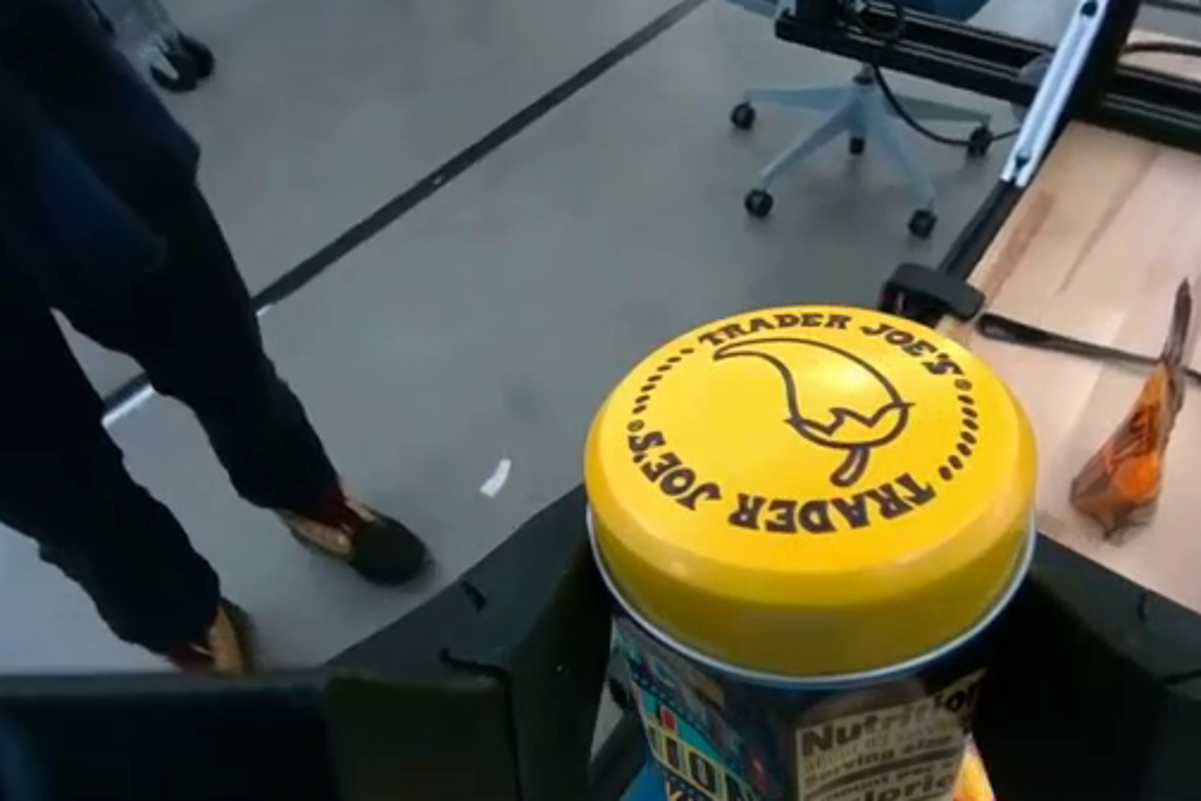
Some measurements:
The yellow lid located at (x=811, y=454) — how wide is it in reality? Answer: 4.4 centimetres
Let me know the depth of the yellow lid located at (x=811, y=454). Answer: 7.6 centimetres
